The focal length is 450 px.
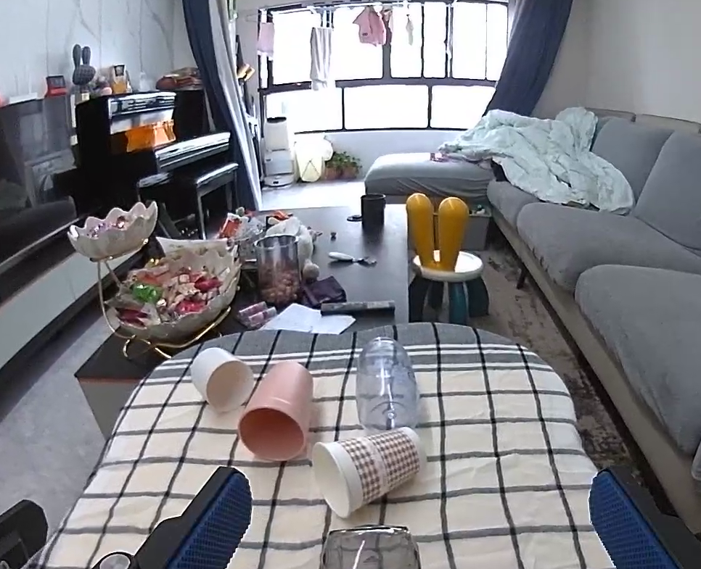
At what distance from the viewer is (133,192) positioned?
92.80 inches

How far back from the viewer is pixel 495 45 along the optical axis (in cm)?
425.0

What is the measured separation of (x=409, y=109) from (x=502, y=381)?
4.71 m

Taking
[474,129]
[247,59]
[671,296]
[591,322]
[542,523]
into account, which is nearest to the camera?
[542,523]

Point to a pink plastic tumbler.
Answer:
(276,419)

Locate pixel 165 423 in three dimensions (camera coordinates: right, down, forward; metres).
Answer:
(-0.246, 0.170, 0.525)

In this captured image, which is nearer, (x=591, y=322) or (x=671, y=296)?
(x=671, y=296)

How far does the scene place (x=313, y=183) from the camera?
4.78 metres

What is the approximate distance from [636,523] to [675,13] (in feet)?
9.19

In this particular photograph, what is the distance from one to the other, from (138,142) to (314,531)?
2.58 m

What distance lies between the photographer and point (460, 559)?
0.32 m

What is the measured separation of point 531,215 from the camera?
1697 millimetres

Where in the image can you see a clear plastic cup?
(387, 383)

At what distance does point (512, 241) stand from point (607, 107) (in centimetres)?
158.8

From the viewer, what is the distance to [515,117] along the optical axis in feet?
8.86

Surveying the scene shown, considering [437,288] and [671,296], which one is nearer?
[671,296]

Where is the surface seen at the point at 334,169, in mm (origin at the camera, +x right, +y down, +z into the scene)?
(-205, -1293, 4909)

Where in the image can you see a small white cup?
(223,379)

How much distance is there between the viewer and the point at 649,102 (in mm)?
2092

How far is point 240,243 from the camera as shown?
50.30 inches
